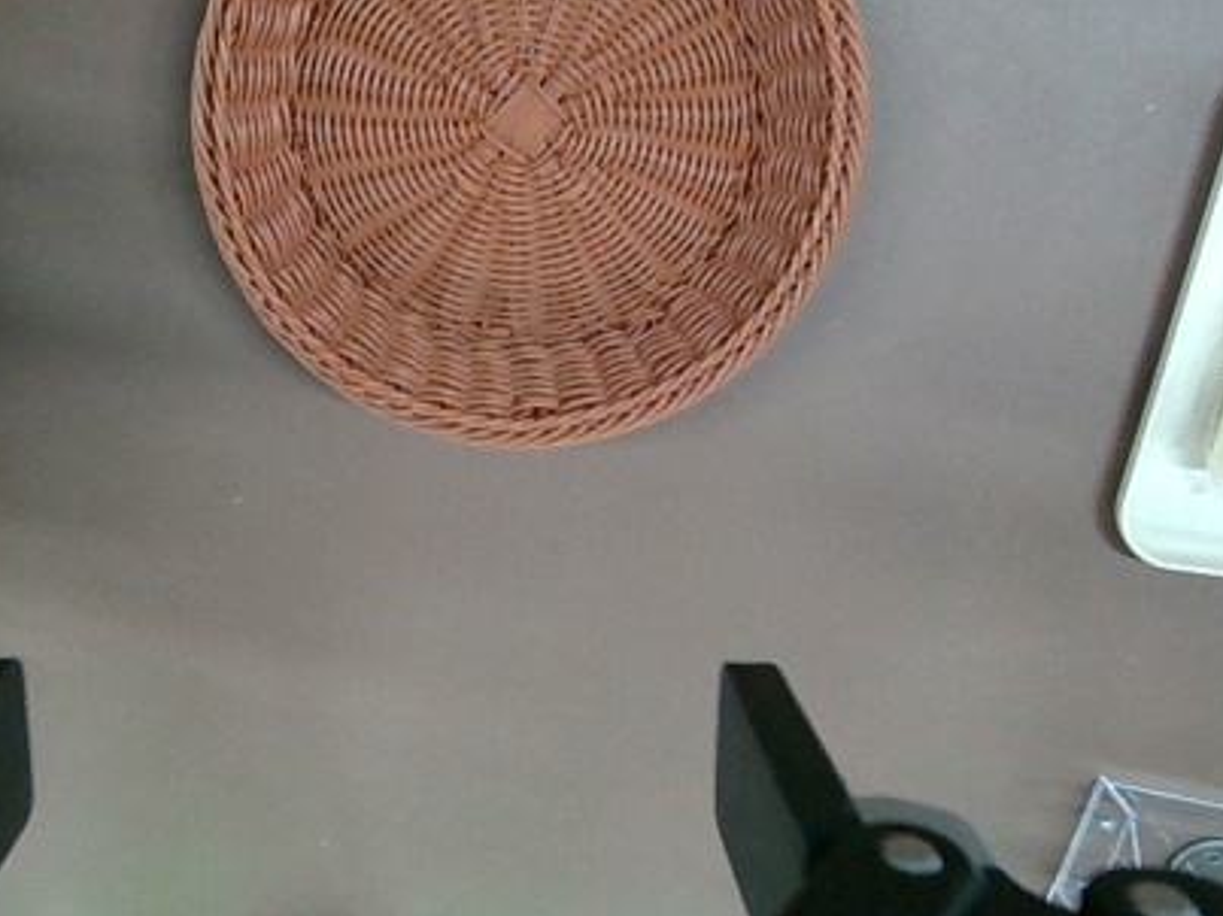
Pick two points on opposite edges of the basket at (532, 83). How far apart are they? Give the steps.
True span ≈ 29.3 cm
Edges: (195, 107), (866, 107)
Apparent span = 866 - 195 = 671 px
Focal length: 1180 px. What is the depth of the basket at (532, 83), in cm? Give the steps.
Depth = focal length · true span / apparent span = 1180 · 29.3 / 671 = 51.5 cm
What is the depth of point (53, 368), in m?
0.60
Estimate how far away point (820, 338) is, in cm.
59.1
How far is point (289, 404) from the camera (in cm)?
60.5
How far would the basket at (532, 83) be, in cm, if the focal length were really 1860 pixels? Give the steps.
Depth = focal length · true span / apparent span = 1860 · 29.3 / 671 = 81.2 cm
